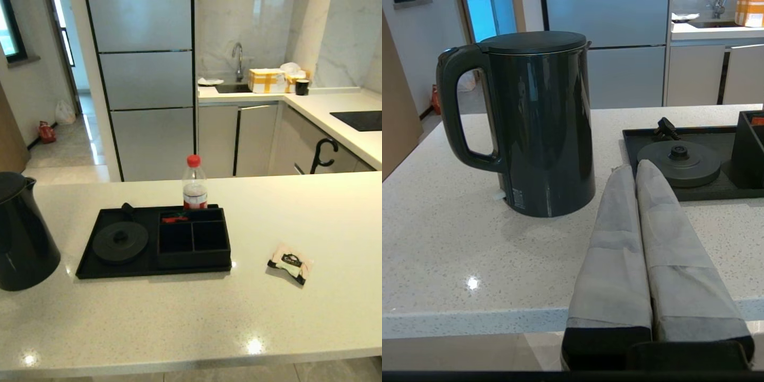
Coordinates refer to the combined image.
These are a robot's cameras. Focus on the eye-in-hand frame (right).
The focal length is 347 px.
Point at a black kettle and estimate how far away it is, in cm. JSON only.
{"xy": [539, 120], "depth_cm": 41.6}
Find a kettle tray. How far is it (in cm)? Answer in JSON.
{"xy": [740, 183], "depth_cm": 54.7}
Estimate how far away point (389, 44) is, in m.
2.427
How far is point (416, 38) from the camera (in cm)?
311.0
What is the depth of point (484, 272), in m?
0.405
